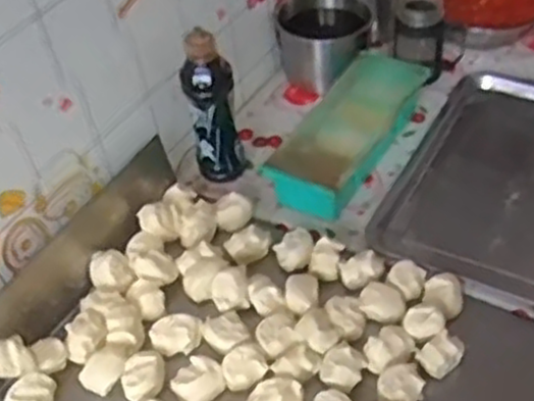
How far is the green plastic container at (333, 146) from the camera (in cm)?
111.0
